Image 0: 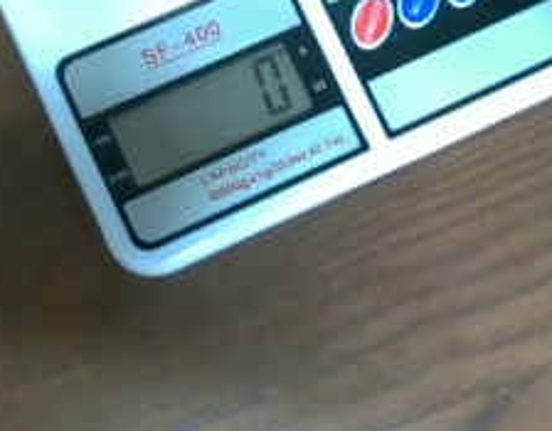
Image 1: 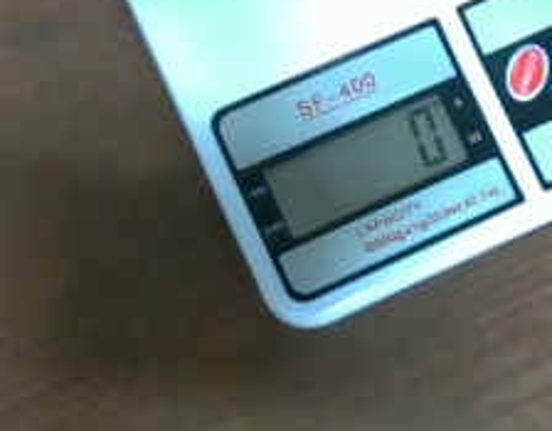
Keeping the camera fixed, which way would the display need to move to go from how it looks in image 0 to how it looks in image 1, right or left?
right
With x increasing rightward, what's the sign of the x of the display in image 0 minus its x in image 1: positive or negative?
negative
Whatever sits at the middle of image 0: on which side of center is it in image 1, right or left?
right
